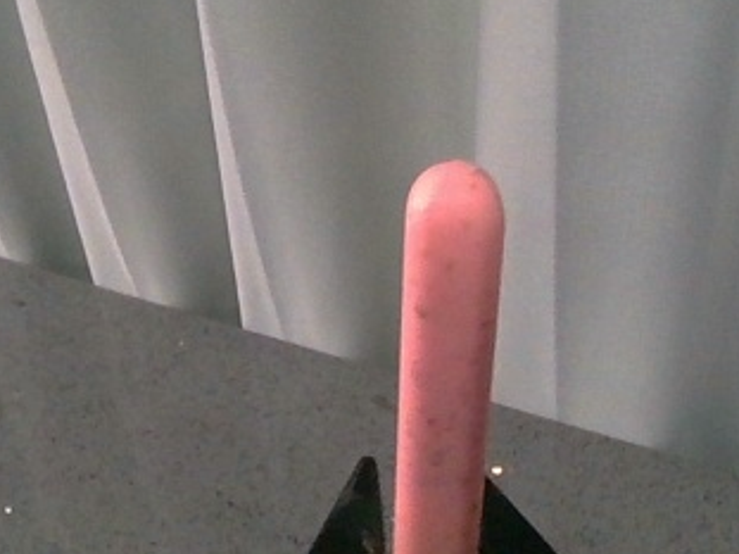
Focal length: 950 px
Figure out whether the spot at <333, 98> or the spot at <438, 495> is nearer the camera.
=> The spot at <438, 495>.
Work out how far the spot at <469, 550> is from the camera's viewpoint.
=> 3.2 inches.
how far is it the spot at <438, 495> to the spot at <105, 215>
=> 22.8 inches.
